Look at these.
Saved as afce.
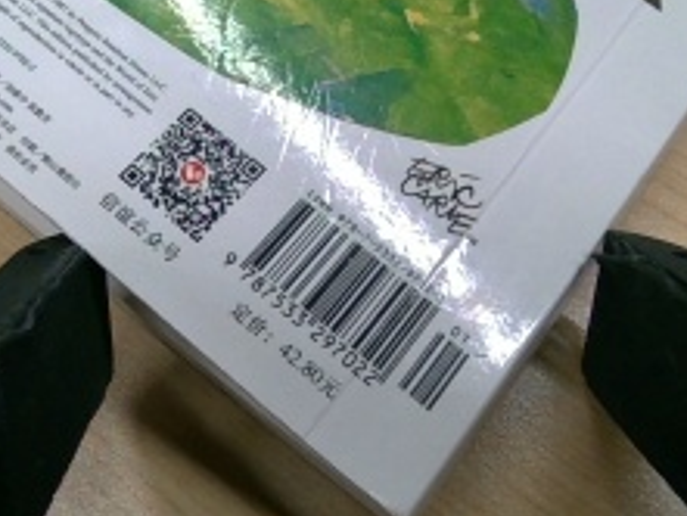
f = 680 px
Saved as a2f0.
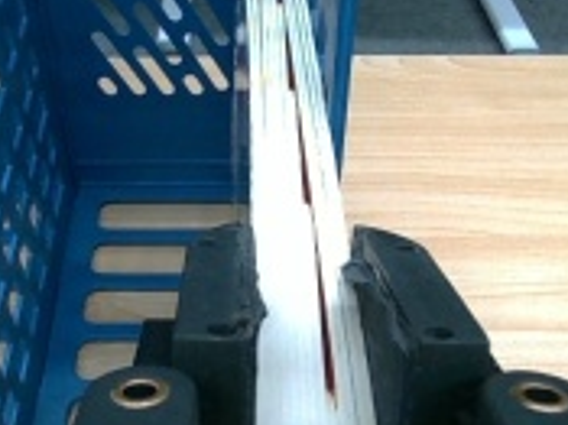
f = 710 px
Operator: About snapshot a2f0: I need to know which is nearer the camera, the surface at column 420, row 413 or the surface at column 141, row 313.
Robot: surface at column 420, row 413
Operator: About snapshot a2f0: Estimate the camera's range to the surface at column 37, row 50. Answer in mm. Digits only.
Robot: 234
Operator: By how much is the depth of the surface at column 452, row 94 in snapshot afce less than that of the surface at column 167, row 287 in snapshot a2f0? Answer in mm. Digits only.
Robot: 158
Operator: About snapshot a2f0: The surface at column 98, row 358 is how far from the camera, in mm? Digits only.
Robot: 243
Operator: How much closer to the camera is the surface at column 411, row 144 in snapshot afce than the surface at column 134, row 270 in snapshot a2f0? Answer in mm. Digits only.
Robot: 168
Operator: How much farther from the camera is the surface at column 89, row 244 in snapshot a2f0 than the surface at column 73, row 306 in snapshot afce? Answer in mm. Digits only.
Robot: 197
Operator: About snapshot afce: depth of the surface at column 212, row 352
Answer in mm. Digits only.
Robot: 92
